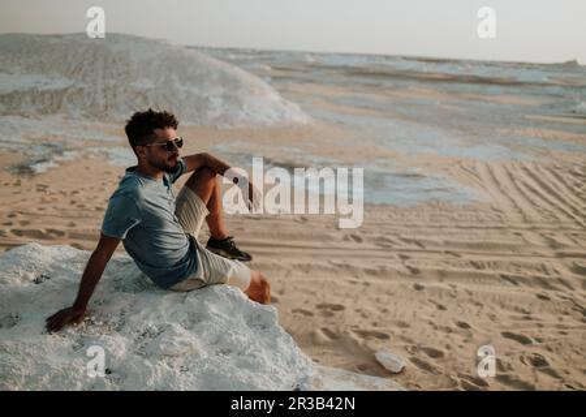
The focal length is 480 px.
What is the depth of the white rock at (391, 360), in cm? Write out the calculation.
Opposite edges: (375, 353), (403, 370)
Physical size ≈ 23.4 cm
Size in pixels = √((403 - 375)² + (370 - 353)²) = 33 px
Depth = focal length × physical size / size in pixels = 480 × 23.4 / 33 = 340.4 cm
